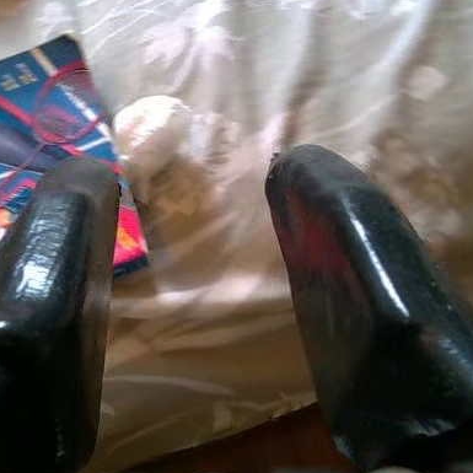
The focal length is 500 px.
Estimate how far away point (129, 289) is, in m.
0.241
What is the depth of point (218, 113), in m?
0.275
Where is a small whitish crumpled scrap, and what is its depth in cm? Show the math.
Pixel: (150, 121)
Edges: (114, 120), (172, 158)
Apparent span = sqrt((172 - 114)^2 + (158 - 120)^2) = 69 px
Actual span ≈ 3.6 cm
Depth = focal length * actual span / apparent span = 500 * 3.6 / 69 = 26.1 cm
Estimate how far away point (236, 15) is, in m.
0.312
